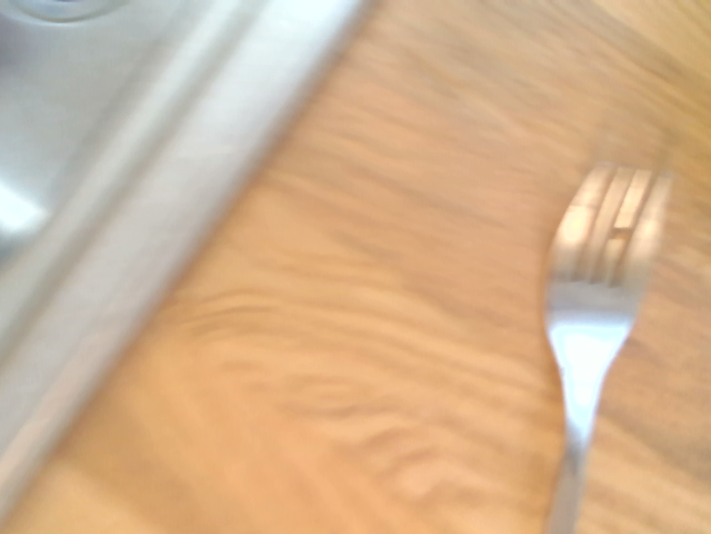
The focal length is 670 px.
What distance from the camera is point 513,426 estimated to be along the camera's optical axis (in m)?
0.225

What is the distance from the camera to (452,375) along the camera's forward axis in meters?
0.224

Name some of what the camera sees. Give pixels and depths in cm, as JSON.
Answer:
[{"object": "sink", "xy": [167, 200], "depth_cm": 21.4}, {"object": "fork", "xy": [594, 323], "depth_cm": 22.5}]

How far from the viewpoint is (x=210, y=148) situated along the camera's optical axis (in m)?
0.214

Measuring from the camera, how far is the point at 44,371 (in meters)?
0.214

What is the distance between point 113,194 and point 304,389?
0.288 ft

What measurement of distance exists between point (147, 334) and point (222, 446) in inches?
1.77

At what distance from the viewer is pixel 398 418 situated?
225 millimetres

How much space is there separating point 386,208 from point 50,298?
11.0 cm

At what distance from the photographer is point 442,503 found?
0.741 ft

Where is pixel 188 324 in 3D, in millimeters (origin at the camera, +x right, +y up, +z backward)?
(-56, -21, -224)

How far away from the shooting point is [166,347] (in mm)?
224

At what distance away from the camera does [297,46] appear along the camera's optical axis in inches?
8.41

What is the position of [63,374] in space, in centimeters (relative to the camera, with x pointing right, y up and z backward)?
(-9.3, -3.6, -21.5)
